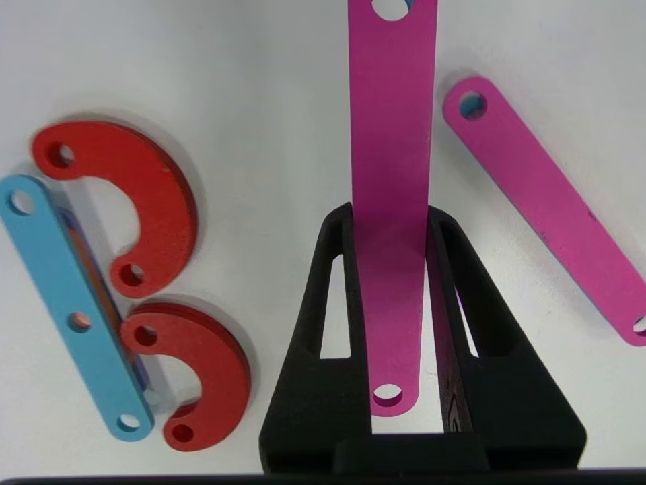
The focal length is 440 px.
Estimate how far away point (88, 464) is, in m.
0.210
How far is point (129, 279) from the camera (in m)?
0.175
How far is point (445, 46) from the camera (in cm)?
15.3
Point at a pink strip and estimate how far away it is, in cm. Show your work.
Pixel: (493, 132)
Edges: (534, 230), (578, 194)
Size in pixels = √((578 − 534)² + (230 − 194)²) = 57 px
Physical size ≈ 2.0 cm
Depth = focal length × physical size ÷ size in pixels = 440 × 2.0 ÷ 57 = 15.4 cm
